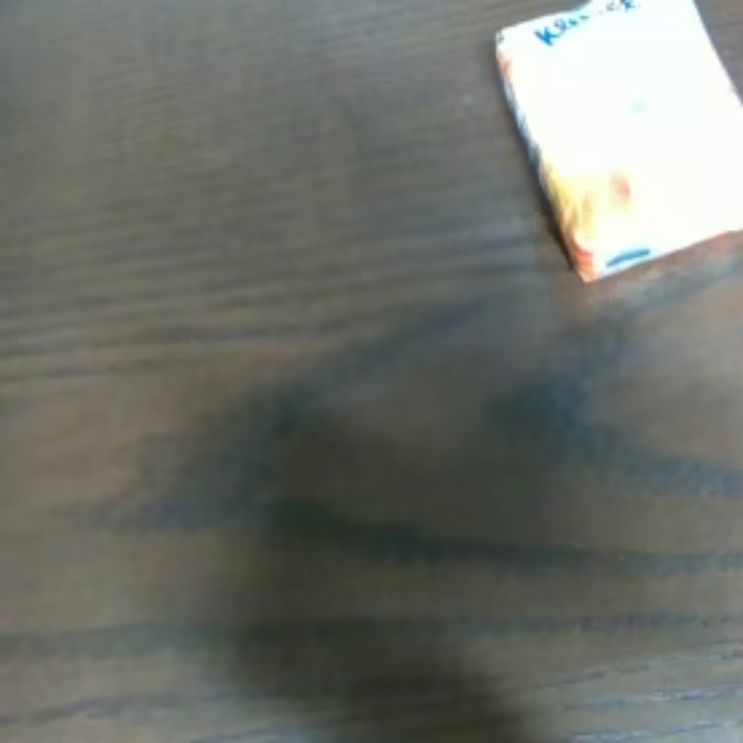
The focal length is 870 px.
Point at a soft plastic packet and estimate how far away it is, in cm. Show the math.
Location: (650, 159)
Endpoints: (594, 1), (685, 245)
Apparent span = sqrt((685 - 594)**2 + (245 - 1)**2) = 260 px
Real span ~ 7.3 cm
Depth = focal length * real span / apparent span = 870 * 7.3 / 260 = 24.4 cm
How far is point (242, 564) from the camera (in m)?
0.230
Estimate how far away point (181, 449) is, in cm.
24.4
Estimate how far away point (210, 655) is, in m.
0.223
